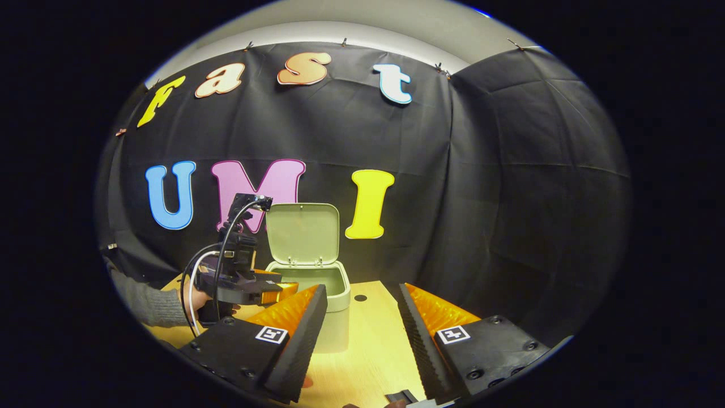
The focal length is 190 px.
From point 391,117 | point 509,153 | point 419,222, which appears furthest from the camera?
point 419,222

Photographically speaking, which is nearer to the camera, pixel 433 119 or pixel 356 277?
pixel 433 119

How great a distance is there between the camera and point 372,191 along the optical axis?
65.8 centimetres

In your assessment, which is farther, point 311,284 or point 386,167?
point 386,167

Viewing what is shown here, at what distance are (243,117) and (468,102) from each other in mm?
921

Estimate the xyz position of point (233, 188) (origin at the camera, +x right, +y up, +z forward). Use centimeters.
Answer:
(-45.1, 8.3, 50.7)

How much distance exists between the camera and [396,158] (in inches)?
25.88

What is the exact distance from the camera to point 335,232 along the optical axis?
472 mm

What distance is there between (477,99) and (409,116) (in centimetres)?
35.2

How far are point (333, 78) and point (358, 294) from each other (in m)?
1.009

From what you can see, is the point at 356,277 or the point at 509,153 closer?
the point at 509,153

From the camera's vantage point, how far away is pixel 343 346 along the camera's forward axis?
0.319m

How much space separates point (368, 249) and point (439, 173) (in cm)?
48.3

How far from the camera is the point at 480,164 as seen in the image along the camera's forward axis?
584mm

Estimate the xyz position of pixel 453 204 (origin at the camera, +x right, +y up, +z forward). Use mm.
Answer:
(373, 25, 689)

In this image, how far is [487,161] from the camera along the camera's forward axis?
1.817 ft

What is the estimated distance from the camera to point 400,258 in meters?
0.805

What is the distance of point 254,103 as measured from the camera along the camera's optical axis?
45.2 centimetres

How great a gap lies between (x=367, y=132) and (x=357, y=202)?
293 mm

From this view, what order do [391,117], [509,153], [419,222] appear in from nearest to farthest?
1. [509,153]
2. [391,117]
3. [419,222]

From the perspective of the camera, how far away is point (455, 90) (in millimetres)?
611

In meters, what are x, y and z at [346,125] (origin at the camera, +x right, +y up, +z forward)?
(-0.062, 0.340, 0.577)

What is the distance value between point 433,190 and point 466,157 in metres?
0.220
